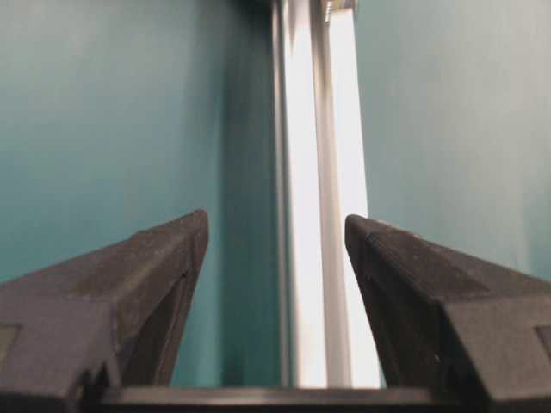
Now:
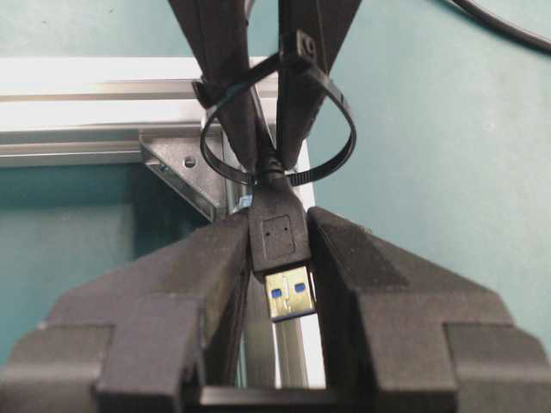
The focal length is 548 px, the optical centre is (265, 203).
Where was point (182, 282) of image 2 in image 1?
on the gripper
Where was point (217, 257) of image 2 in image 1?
on the gripper
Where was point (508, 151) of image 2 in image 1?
out of view
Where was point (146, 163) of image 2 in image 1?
out of view
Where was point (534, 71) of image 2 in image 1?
out of view
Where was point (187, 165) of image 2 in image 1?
out of view
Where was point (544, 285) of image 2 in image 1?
[520, 98]
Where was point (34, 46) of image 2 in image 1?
out of view
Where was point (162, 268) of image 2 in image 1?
on the gripper
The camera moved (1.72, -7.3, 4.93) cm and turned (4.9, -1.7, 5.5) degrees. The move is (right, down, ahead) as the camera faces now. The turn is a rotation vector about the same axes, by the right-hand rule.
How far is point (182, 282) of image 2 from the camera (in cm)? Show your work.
Same point in image 1: it moves with the camera, so can't triangulate
Estimated depth: about 8.9 cm
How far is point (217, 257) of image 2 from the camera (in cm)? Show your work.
Same point in image 1: it moves with the camera, so can't triangulate
Estimated depth: about 10.2 cm
